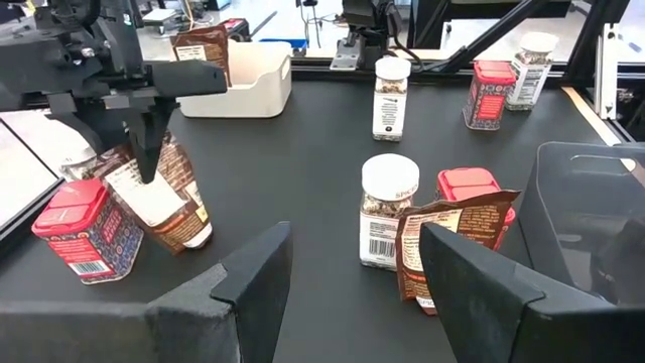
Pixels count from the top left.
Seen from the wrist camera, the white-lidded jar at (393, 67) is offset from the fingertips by 7.7 cm to the right.
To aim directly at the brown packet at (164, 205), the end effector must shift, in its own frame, down.
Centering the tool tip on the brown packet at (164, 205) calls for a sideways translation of 15.9 cm to the left.
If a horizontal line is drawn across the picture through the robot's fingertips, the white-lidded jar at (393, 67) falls above it.
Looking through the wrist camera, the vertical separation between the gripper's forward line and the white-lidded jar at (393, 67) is 5.5 cm up.
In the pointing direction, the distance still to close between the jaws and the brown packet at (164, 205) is 17.9 cm.
